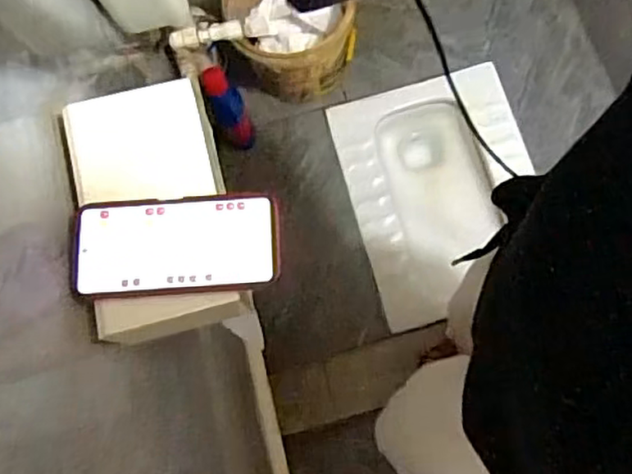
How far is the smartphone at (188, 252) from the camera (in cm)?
52.1
